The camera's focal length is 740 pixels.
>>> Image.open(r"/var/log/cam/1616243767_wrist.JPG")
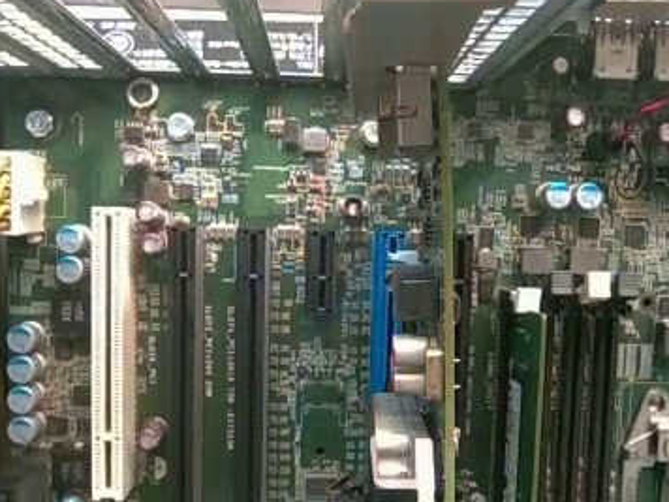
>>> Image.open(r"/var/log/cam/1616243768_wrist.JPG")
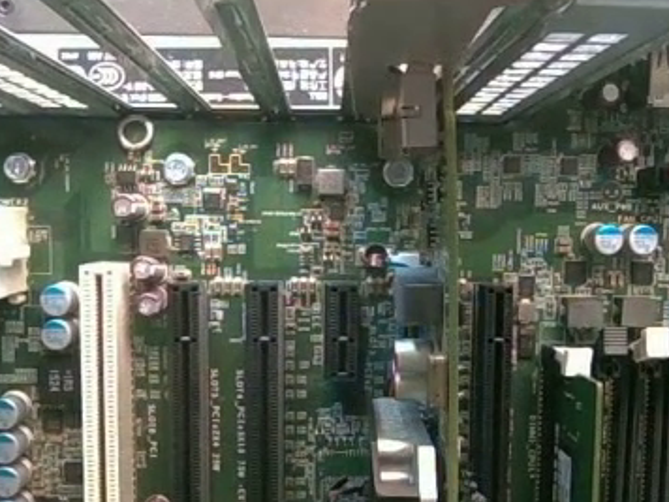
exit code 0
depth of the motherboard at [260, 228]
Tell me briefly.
The camera sees the motherboard at [260, 228] at a depth of 0.200 meters.
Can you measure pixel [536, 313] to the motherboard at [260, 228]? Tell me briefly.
Pixel [536, 313] and the motherboard at [260, 228] are 0.079 meters apart.
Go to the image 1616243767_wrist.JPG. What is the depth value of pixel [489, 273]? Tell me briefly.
In camera coordinates, pixel [489, 273] has a depth of 0.228 meters.
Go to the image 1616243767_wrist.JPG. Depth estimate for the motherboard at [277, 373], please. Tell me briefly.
The distance between the lens and the motherboard at [277, 373] is 0.229 meters.
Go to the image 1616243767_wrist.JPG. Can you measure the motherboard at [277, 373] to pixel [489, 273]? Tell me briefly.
distance from the motherboard at [277, 373] to pixel [489, 273] is roughly 0.073 meters
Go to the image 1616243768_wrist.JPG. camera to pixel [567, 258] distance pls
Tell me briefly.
Seen from the camera, pixel [567, 258] lies at a depth of 0.201 meters.
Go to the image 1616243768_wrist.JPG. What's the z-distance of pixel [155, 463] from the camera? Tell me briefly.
The distance between the lens and pixel [155, 463] is 0.202 meters.
